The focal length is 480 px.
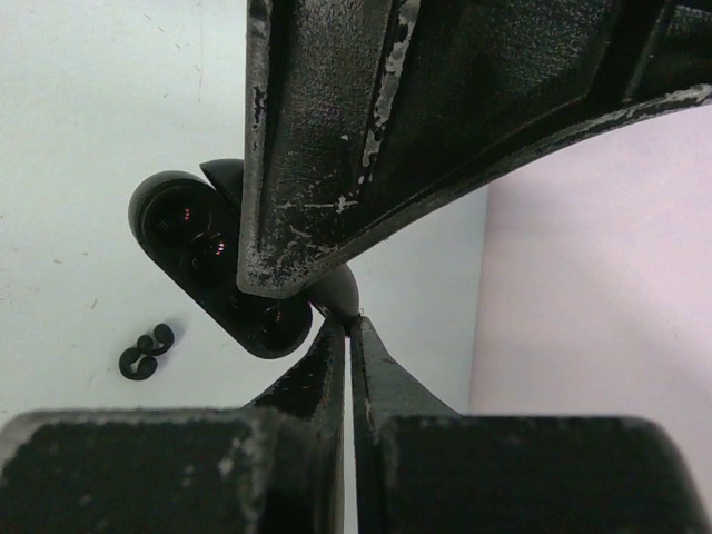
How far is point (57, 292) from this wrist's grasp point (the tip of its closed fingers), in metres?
0.262

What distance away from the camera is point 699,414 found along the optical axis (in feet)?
1.472

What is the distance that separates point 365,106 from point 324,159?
0.52 inches

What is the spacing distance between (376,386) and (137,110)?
0.331 metres

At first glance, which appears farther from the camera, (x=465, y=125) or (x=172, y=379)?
(x=172, y=379)

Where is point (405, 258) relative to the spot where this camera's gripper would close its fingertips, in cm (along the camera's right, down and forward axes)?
(5.7, -2.7, 38.8)

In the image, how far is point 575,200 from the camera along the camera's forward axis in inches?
21.49

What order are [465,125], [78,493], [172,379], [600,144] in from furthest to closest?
[600,144]
[172,379]
[465,125]
[78,493]

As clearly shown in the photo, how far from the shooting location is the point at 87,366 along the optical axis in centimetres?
33.5

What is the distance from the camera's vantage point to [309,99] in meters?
0.087

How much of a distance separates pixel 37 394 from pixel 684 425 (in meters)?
0.552

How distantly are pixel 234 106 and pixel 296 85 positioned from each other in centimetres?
33.3

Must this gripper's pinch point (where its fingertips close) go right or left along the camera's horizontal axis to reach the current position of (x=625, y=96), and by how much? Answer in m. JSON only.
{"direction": "right", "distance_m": 0.046}

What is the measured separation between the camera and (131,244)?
348 millimetres

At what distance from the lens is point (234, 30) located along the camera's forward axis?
384mm

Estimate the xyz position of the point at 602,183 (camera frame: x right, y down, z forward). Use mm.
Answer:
(269, -92, 524)

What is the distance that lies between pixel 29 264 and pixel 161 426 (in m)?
0.340

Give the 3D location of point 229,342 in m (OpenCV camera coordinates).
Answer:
(-0.108, 0.064, 0.406)

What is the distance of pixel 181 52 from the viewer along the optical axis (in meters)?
0.360

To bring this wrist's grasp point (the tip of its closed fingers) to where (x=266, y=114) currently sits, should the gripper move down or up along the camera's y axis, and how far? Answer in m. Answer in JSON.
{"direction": "up", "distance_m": 0.046}

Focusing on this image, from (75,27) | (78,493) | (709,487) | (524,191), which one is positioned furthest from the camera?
(524,191)

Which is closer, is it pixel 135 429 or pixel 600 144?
pixel 135 429

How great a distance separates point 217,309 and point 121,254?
9.99 inches

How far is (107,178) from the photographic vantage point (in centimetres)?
33.3

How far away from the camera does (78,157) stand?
1.053 feet

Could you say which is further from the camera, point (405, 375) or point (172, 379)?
point (172, 379)

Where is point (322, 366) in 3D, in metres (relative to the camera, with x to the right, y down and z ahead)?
(-0.007, 0.021, 0.099)
